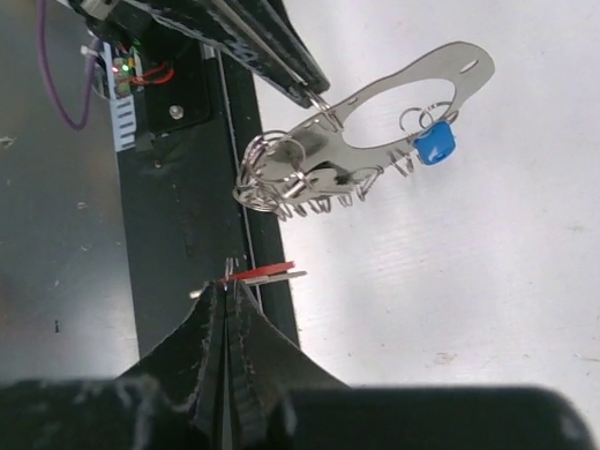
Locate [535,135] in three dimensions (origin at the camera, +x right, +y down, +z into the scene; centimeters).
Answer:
(18.3, -7.0, 41.9)

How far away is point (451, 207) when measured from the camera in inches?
16.82

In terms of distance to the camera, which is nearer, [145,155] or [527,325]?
[527,325]

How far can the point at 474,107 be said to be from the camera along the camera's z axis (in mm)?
432

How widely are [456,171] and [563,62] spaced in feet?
0.374

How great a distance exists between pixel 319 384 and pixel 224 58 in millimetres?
469

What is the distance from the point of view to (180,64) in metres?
0.497

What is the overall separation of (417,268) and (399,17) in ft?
0.724

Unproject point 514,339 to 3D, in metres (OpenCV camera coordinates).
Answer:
(0.162, 0.088, 0.405)

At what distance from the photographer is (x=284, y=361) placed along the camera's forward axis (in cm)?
8.7

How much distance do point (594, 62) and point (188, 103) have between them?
34.4cm

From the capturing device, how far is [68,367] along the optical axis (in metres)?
0.497

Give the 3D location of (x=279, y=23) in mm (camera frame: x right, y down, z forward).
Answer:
(-7, -67, 166)

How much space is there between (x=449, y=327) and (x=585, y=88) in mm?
212

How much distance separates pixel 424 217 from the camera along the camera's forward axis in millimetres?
431

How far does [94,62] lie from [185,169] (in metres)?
0.175

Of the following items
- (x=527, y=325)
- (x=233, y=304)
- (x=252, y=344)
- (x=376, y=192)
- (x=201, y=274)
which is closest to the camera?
(x=252, y=344)

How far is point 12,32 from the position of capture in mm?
567

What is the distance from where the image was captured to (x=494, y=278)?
0.414 meters

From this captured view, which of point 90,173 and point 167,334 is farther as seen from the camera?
point 90,173

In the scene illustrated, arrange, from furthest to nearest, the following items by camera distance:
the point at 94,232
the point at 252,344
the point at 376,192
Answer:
the point at 94,232, the point at 376,192, the point at 252,344

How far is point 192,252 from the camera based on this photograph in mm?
476
